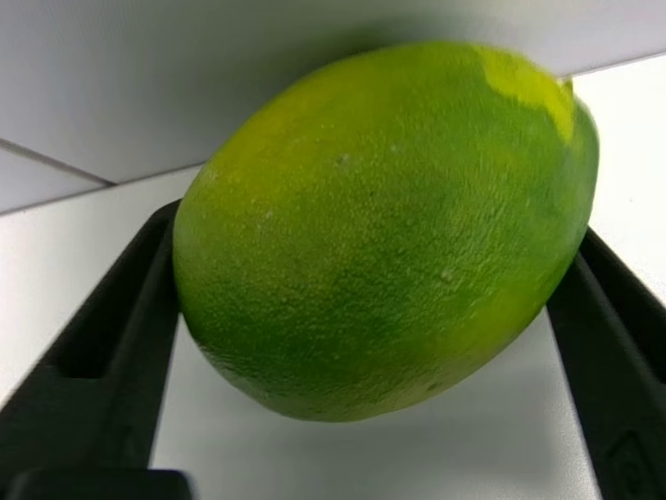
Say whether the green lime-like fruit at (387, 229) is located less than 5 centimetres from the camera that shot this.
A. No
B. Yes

A. No

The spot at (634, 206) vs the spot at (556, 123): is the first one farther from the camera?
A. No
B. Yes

B. Yes

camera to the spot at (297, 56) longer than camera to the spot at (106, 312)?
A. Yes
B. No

A. Yes

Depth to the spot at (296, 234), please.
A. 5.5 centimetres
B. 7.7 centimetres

B. 7.7 centimetres

